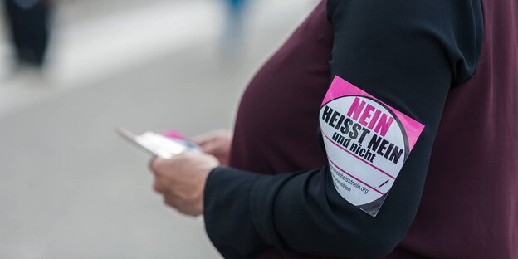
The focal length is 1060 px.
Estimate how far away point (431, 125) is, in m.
1.009
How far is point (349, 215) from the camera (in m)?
1.052
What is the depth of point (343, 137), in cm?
103.7
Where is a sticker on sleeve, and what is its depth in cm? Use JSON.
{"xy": [364, 144], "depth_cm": 103.3}
